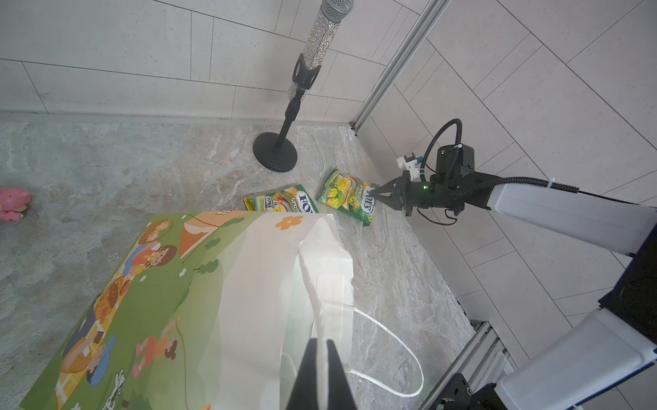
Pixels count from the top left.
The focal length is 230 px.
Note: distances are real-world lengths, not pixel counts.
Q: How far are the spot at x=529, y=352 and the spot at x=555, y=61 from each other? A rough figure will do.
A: Somewhere around 64 centimetres.
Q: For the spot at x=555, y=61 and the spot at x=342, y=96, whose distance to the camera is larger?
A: The more distant is the spot at x=342, y=96.
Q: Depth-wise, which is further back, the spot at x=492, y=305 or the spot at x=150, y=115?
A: The more distant is the spot at x=492, y=305.
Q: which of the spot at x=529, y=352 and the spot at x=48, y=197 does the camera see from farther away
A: That would be the spot at x=529, y=352.
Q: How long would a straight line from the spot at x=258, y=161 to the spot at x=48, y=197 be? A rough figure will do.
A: It comes to 34 centimetres.
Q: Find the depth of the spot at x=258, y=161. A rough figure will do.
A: Roughly 54 centimetres from the viewpoint.
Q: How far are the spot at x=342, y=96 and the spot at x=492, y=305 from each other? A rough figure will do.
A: It comes to 72 centimetres.
